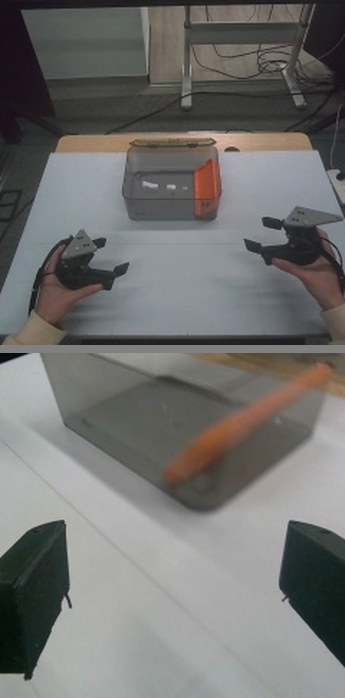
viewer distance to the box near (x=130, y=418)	9.4 in
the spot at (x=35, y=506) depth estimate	10.3 in
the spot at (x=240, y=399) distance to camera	7.4 in
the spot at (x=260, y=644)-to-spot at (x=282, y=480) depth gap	3.6 in
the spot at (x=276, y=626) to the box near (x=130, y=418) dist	6.9 in
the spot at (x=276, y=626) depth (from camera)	7.3 in
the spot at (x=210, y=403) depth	7.0 in
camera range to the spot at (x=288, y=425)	10.1 in
